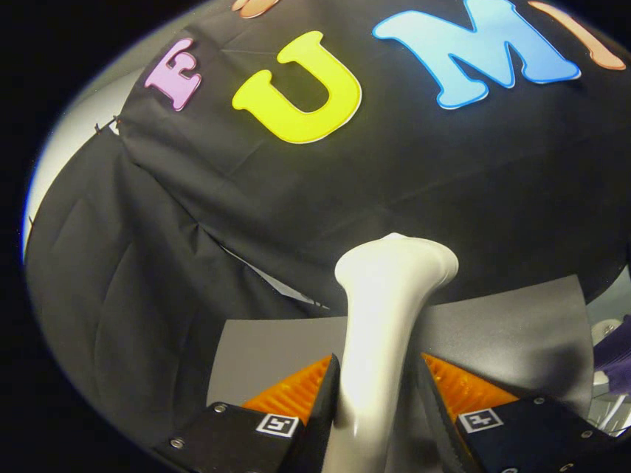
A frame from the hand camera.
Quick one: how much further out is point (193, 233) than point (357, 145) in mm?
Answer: My estimate is 306 millimetres.
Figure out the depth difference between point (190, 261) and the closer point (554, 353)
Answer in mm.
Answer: by 738 millimetres
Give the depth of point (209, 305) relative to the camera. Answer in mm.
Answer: Maybe 816 millimetres.
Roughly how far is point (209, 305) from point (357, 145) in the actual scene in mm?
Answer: About 776 millimetres apart.
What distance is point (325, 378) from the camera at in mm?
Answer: Depth: 104 millimetres.
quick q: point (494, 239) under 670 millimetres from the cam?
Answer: Yes
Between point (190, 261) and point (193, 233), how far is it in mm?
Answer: About 116 millimetres, straight-line.
